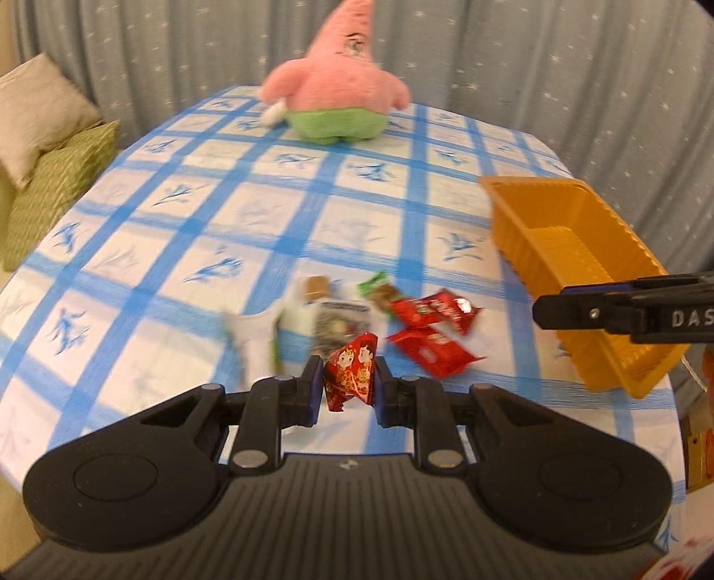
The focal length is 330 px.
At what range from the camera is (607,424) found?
0.705 feet

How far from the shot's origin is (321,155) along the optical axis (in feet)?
1.503

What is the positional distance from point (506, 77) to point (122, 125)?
1.206m

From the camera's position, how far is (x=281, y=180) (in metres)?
0.408

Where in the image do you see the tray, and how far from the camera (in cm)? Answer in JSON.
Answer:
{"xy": [594, 214], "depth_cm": 36.1}

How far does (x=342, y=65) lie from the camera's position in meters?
0.391

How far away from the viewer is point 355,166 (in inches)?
17.35

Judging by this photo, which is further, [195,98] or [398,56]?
[195,98]

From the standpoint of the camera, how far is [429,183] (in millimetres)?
434

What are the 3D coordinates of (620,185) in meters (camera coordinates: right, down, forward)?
(0.829, -0.296, 0.728)

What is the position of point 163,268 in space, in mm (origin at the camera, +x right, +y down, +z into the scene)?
(-184, -14, 295)

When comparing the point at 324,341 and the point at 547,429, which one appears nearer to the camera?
the point at 547,429

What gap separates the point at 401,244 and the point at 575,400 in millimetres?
236

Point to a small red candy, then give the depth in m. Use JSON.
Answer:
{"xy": [351, 375], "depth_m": 0.136}

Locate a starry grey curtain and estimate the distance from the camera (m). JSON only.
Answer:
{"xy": [558, 67], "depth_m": 0.555}

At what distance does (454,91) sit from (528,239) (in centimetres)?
63.4

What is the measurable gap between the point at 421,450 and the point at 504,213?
0.287 m

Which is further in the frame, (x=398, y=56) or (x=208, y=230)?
(x=398, y=56)

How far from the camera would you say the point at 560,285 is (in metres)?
0.237

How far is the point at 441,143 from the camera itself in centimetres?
54.0
